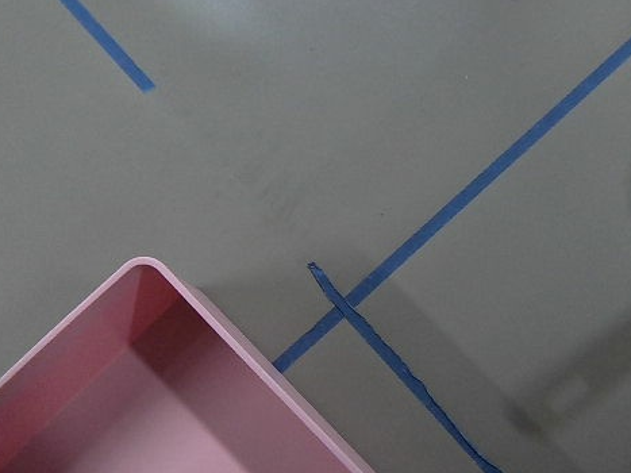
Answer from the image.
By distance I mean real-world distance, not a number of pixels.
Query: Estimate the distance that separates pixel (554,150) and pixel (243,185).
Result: ~21.9 centimetres
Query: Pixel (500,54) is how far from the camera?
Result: 44.4 centimetres.
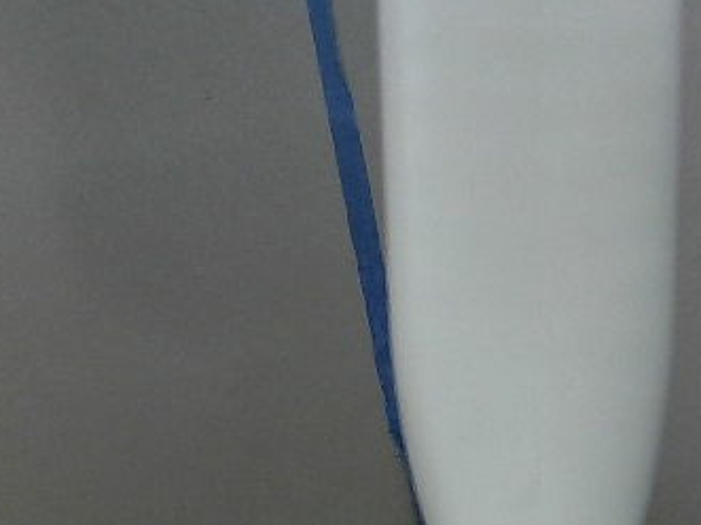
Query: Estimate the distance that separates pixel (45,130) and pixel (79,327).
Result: ~7.1 centimetres
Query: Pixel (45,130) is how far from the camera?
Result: 36.6 centimetres.
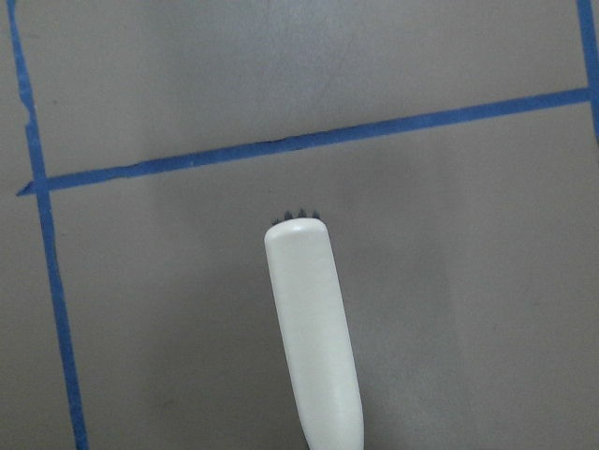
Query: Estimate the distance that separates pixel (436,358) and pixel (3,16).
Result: ~40.0 centimetres
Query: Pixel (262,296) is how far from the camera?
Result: 31.2 centimetres.
